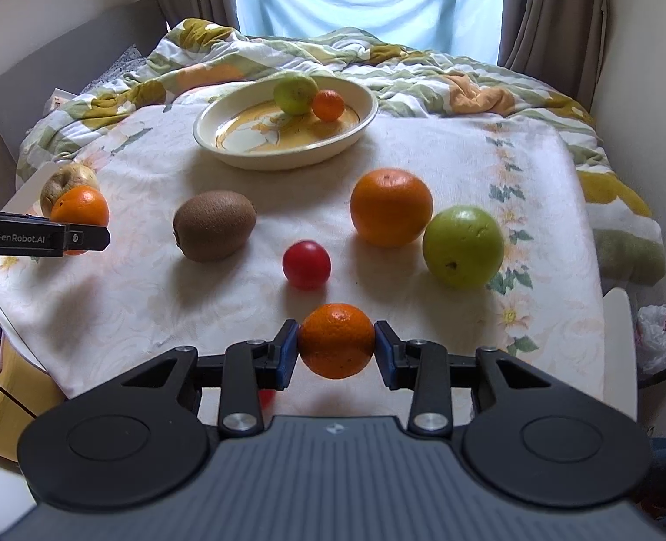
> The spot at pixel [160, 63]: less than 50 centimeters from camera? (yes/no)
no
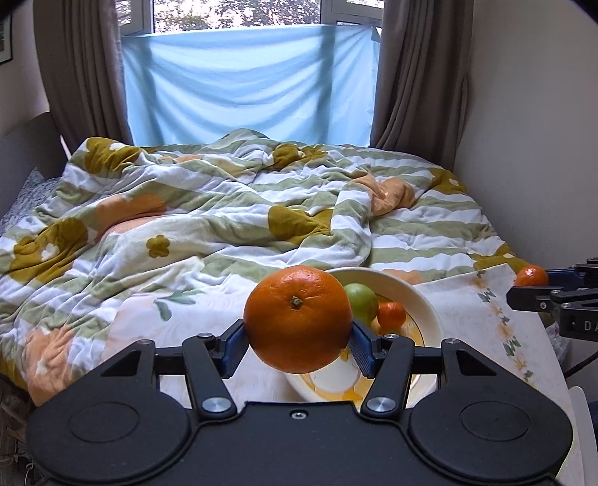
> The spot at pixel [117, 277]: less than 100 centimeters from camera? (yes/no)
yes
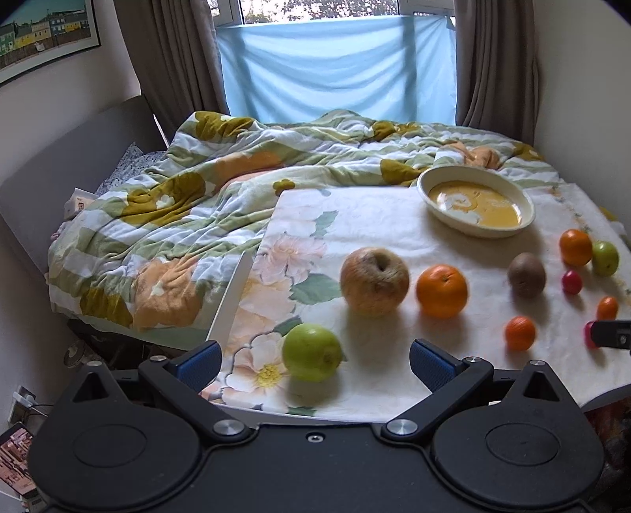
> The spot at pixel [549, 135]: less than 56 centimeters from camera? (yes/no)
no
